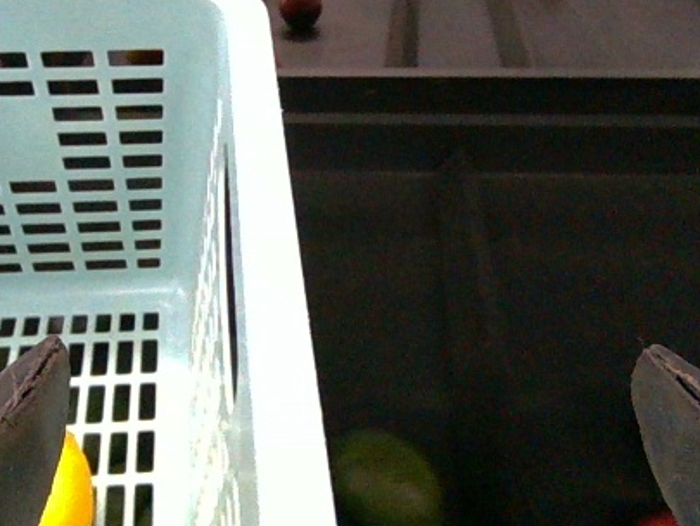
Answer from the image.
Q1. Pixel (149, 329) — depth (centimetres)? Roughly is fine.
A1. 38 cm.

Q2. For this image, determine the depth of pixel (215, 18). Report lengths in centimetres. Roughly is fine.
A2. 28 cm.

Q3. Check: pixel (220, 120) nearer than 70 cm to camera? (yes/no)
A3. Yes.

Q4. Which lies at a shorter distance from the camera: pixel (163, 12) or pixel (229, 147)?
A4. Pixel (229, 147).

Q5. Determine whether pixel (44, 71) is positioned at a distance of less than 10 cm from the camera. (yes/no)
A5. No.

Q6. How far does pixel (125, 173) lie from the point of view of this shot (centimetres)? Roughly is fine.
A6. 33 cm.

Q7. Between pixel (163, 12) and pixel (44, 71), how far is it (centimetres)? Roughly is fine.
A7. 6 cm.

